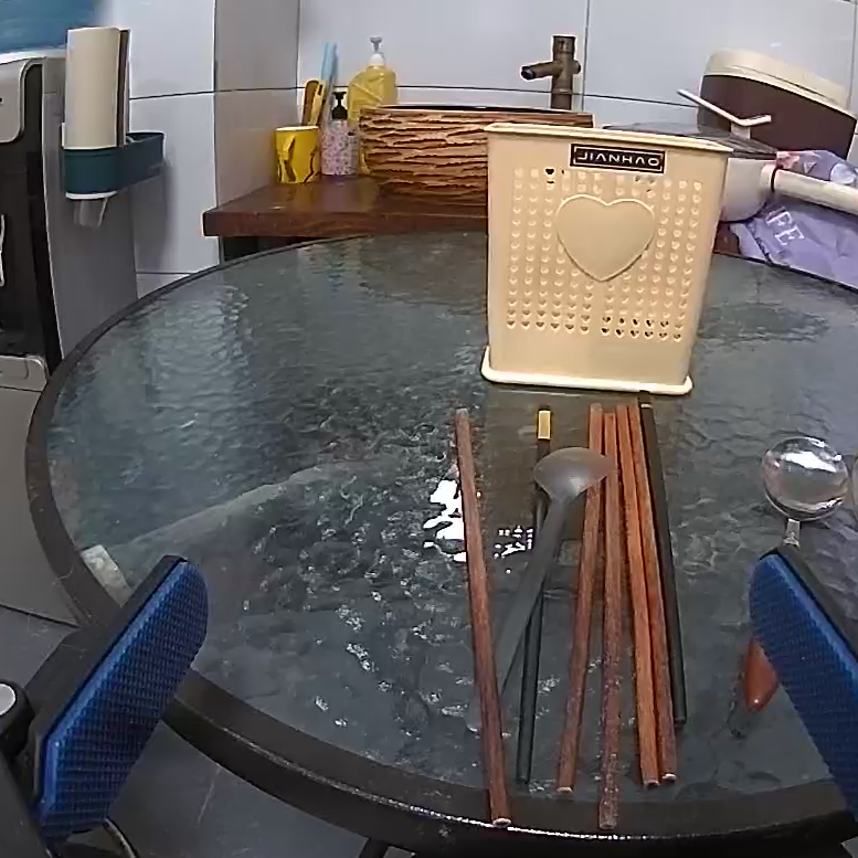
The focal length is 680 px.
**Locate a cream utensil holder with one point.**
x=601, y=272

**Locate the dark ladle with one point.**
x=552, y=523

